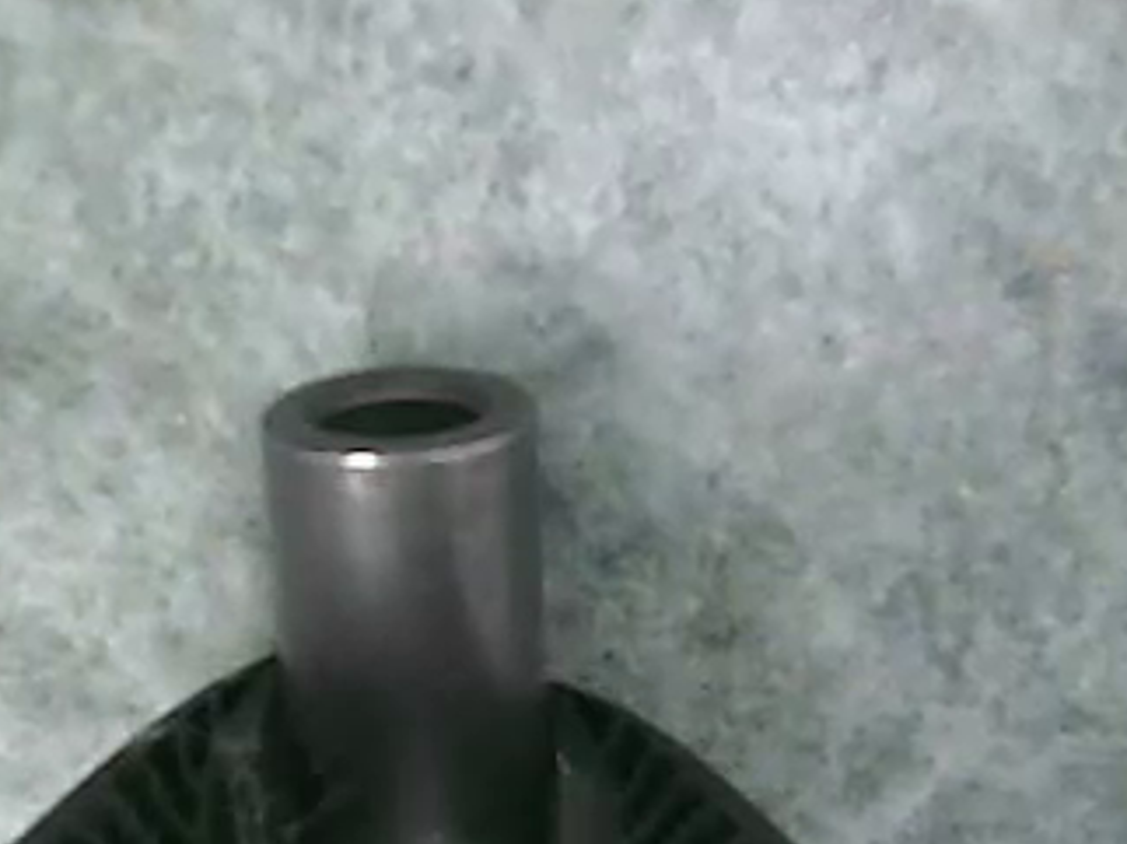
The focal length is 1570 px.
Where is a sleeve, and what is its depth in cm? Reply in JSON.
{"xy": [407, 569], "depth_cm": 10.2}
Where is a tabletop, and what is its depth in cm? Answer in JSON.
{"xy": [1065, 152], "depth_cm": 11.5}
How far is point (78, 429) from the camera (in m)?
0.114
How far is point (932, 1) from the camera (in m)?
0.112
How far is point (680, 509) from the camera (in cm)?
12.0
